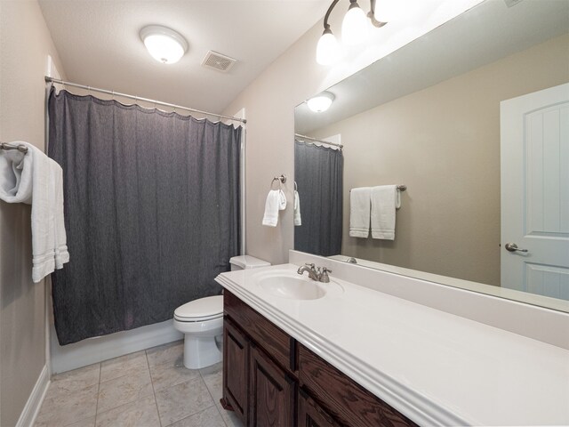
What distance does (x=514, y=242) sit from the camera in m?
0.78

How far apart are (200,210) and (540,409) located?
2.10 metres

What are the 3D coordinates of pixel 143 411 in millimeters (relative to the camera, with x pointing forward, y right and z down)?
(1370, -834, 1171)

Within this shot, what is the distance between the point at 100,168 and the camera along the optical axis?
5.62 ft

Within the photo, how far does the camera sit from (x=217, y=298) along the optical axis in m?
1.95

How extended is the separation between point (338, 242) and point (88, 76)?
104 inches

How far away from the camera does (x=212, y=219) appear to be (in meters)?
2.14

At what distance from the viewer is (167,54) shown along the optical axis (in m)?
1.67

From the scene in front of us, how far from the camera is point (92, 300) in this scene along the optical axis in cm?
169

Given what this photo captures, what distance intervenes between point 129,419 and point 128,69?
2556 mm

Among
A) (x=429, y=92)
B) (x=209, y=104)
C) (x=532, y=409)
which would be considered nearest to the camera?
(x=532, y=409)

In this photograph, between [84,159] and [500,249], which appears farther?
[84,159]

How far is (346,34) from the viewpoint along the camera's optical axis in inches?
42.9

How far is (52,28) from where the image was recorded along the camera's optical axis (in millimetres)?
1527

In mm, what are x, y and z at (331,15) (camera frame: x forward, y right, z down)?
(1359, 274, -1162)

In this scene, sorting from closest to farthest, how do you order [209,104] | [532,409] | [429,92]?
[532,409]
[429,92]
[209,104]

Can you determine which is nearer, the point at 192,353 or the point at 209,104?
the point at 192,353

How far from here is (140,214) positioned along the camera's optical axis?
185cm

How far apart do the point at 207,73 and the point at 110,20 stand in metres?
0.72

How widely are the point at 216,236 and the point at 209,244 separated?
10cm

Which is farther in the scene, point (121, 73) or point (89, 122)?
point (121, 73)

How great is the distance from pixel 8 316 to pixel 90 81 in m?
2.14

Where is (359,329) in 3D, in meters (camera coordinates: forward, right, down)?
(0.70, 0.23, 0.35)
